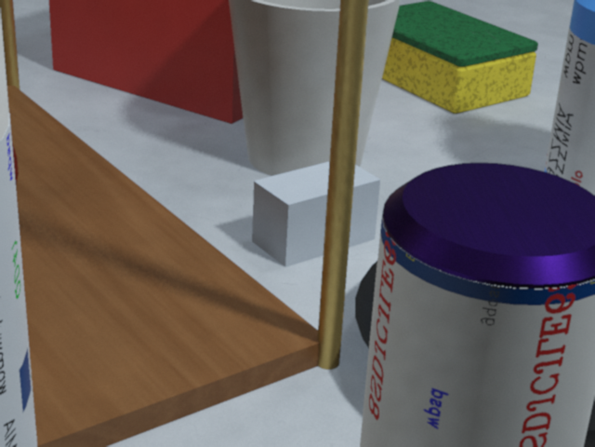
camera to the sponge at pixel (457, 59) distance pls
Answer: The camera is 24.6 inches from the sponge at pixel (457, 59).
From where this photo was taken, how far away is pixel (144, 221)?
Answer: About 18.9 inches.
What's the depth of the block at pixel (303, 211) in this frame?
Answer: Estimated at 18.2 inches.
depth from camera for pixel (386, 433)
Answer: 9.6 inches from the camera.
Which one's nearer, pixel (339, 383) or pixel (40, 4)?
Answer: Pixel (339, 383), by the look of it.
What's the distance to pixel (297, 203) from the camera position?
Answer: Depth: 18.0 inches.
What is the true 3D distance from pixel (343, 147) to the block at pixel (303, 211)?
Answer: 4.1 inches
